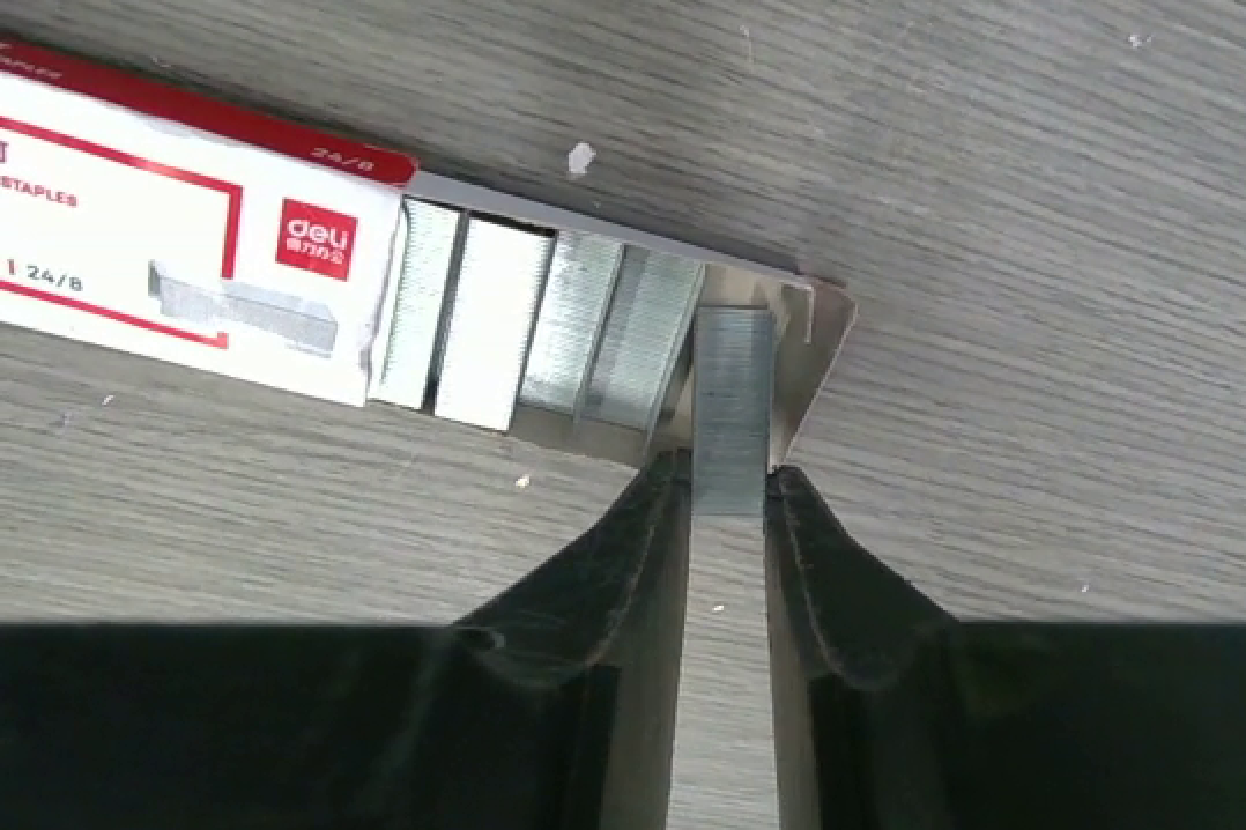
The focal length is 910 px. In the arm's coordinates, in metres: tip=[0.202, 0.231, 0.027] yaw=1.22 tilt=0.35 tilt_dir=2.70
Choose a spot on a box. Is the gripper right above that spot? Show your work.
Box: pixel (188, 230)
Where the gripper would land: (725, 473)
Error right in the picture ≈ -0.074 m
Error up in the picture ≈ 0.045 m
Picture right, in the arm's axes = (cos(yaw), sin(yaw)) = (cos(1.22), sin(1.22)) = (0.344, 0.939)
Picture up, in the arm's axes = (-sin(yaw), cos(yaw)) = (-0.939, 0.344)
Move = error right · picture right + error up · picture up = -0.074 · (0.344, 0.939) + 0.045 · (-0.939, 0.344) = (-0.068, -0.054) m
Goal = tip + move = (0.202, 0.231) + (-0.068, -0.054) = (0.134, 0.177) m
Distance to move = √((-0.068)² + (-0.054)²) = 0.087 m
Lined up (within 0.02 m)? 0.087 ≥ 0.02, so no
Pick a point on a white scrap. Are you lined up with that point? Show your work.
White scrap: pixel (583, 151)
Where the gripper would land: (725, 473)
Error right in the picture ≈ -0.020 m
Error up in the picture ≈ 0.051 m
Picture right, in the arm's axes = (cos(yaw), sin(yaw)) = (cos(1.22), sin(1.22)) = (0.344, 0.939)
Picture up, in the arm's axes = (-sin(yaw), cos(yaw)) = (-0.939, 0.344)
Move = error right · picture right + error up · picture up = -0.020 · (0.344, 0.939) + 0.051 · (-0.939, 0.344) = (-0.055, -0.001) m
Goal = tip + move = (0.202, 0.231) + (-0.055, -0.001) = (0.147, 0.230) m
Distance to move = √((-0.055)² + (-0.001)²) = 0.055 m
Lined up (within 0.02 m)? 0.055 ≥ 0.02, so no
